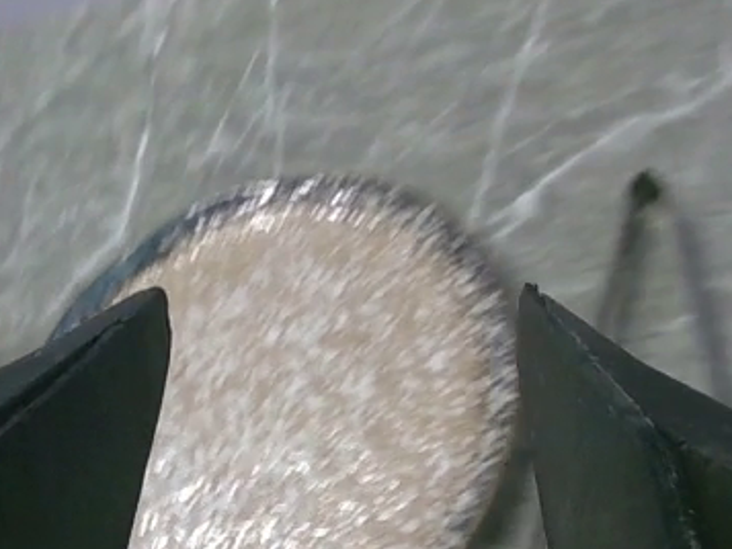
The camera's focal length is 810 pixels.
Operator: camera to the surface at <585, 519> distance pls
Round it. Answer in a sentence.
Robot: The distance between the lens and the surface at <585, 519> is 4 inches.
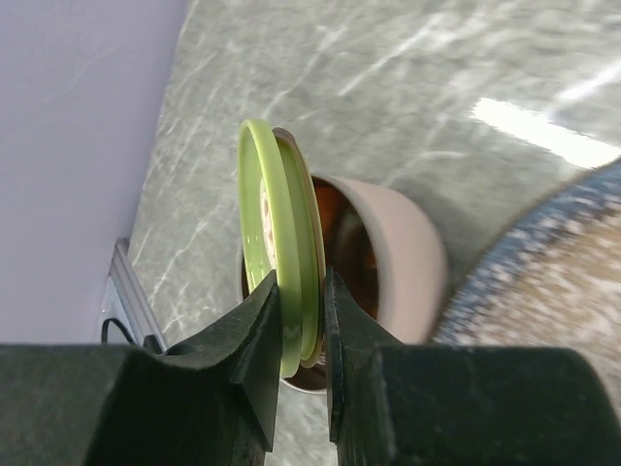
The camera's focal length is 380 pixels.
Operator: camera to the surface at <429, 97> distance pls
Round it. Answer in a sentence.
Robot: The distance between the lens and the surface at <429, 97> is 9 inches.
